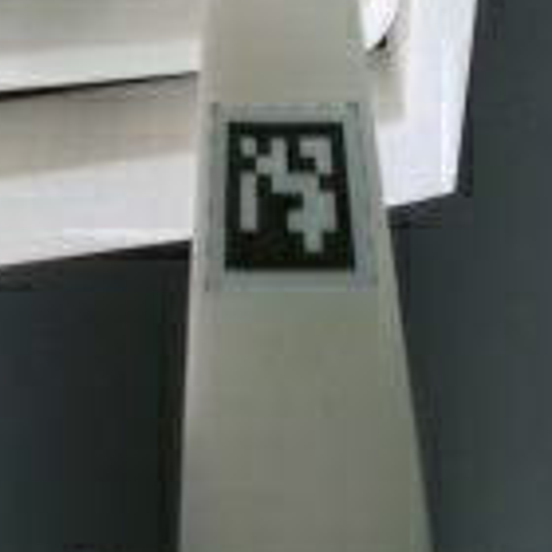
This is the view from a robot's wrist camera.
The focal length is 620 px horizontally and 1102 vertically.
i need the depth for point x=486, y=17 Answer: Approximately 23.7 cm.
Say how far point x=439, y=175 is from point x=463, y=309. Answer: Approximately 7.7 cm.
Depth estimate for point x=439, y=175, please. Answer: Approximately 22.1 cm.
Point x=37, y=510 is further than point x=17, y=305 by how much? Answer: Approximately 4.6 cm.
